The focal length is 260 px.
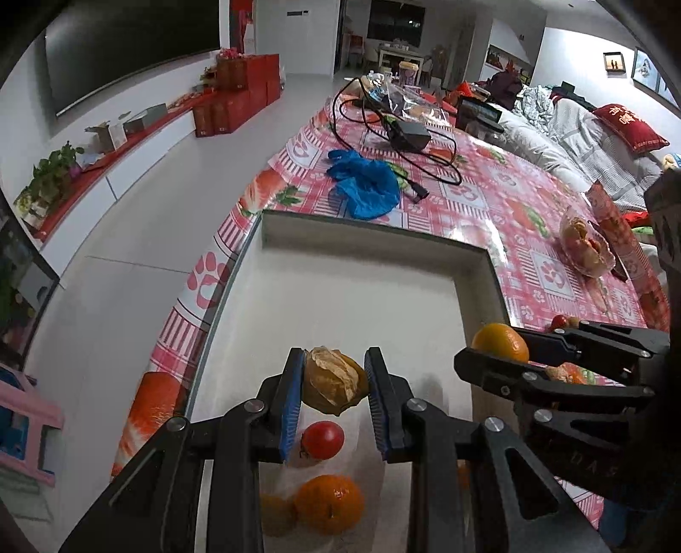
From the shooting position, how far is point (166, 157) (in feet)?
4.503

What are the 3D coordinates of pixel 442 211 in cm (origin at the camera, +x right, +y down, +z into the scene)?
(13.3, -9.7, 29.2)

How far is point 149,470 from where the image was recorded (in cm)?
4.6

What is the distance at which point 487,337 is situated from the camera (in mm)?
122

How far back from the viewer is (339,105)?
446mm

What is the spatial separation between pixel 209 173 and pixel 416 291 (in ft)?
4.856

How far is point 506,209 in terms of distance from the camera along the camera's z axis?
32.1 cm

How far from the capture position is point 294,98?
2.250m

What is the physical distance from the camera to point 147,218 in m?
1.026

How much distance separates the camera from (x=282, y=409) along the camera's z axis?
2.99 inches

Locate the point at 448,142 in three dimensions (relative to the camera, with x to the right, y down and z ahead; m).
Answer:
(0.242, -0.313, 0.450)

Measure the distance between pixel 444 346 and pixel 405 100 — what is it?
0.886m

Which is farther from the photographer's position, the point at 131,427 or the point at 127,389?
the point at 127,389

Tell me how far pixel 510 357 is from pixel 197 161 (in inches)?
70.39

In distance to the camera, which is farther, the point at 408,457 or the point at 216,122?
the point at 216,122

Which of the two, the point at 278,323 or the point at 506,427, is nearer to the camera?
the point at 506,427

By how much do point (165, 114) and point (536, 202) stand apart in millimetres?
2077

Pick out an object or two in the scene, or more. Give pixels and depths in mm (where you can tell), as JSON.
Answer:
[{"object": "red tomato", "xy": [322, 439], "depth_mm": 126}, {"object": "blue crumpled bag", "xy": [366, 187], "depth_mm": 291}, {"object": "shallow white tray", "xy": [353, 294], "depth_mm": 209}, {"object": "small yellow fruit", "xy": [277, 515]}]
